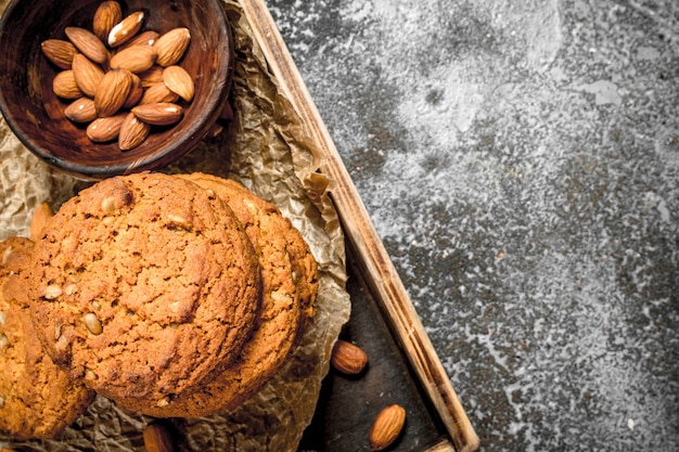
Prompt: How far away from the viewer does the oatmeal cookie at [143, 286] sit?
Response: 14.4 inches

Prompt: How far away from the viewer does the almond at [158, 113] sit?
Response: 16.6 inches

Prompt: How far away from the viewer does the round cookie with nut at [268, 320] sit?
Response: 15.2 inches

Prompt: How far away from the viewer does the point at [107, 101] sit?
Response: 16.8 inches

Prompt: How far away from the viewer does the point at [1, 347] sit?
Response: 16.0 inches

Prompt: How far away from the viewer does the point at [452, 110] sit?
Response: 20.3 inches

